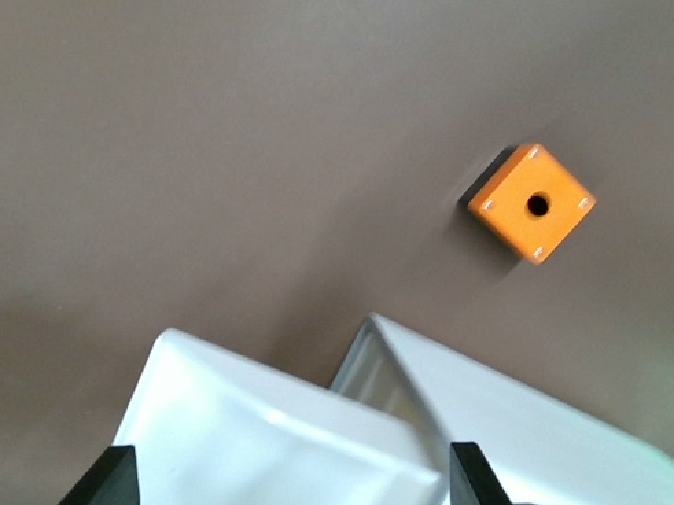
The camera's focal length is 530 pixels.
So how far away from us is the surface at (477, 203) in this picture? 0.468 metres
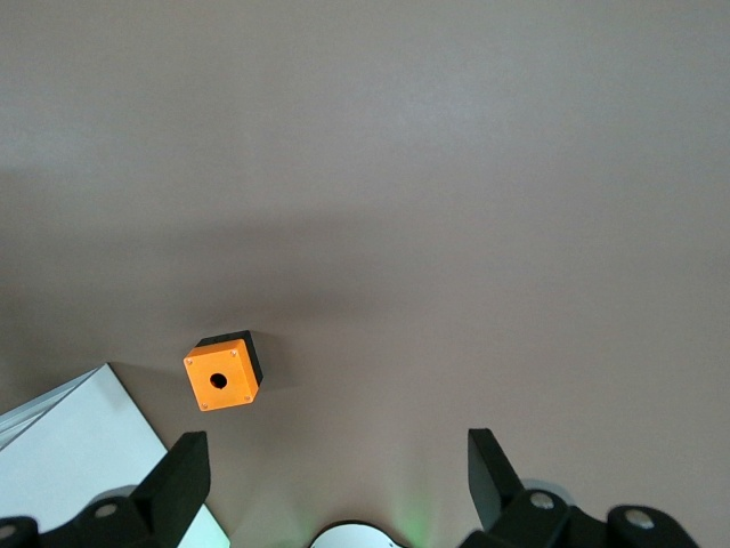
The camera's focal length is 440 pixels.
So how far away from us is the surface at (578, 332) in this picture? 0.610 metres
